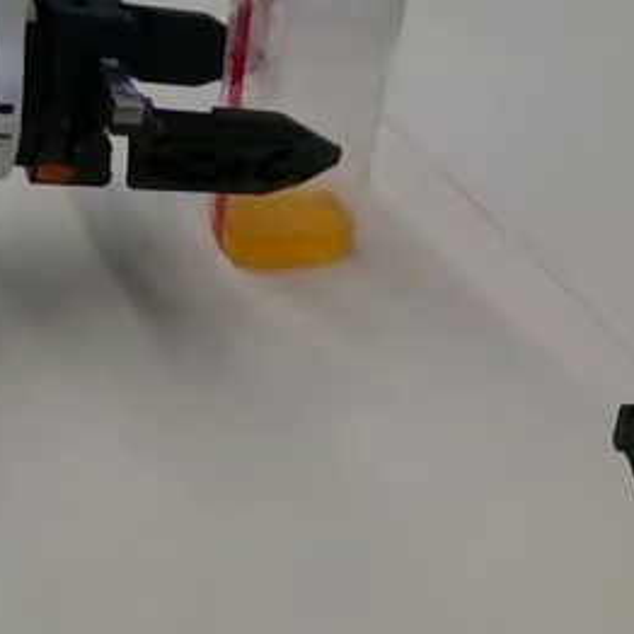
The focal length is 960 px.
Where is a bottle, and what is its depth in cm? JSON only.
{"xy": [315, 32], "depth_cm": 34.1}
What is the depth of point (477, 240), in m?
0.422
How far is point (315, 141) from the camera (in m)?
0.339
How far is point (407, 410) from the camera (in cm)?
32.5
